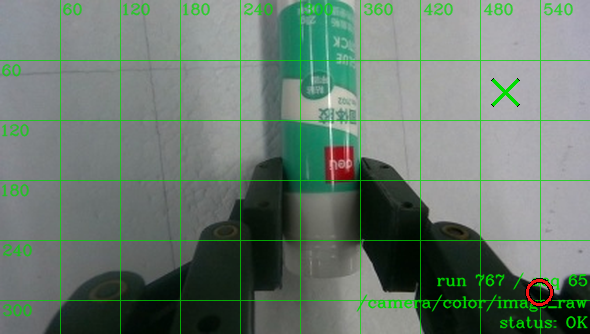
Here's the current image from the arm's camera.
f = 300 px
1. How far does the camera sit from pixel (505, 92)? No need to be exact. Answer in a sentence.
From the look of it, pixel (505, 92) is 0.13 m from the camera.
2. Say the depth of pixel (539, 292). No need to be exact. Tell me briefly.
The z-distance from the camera to pixel (539, 292) is 0.06 m.
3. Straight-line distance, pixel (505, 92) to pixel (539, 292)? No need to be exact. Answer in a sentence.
Measured in 3D, the distance from pixel (505, 92) to pixel (539, 292) is 0.10 m.
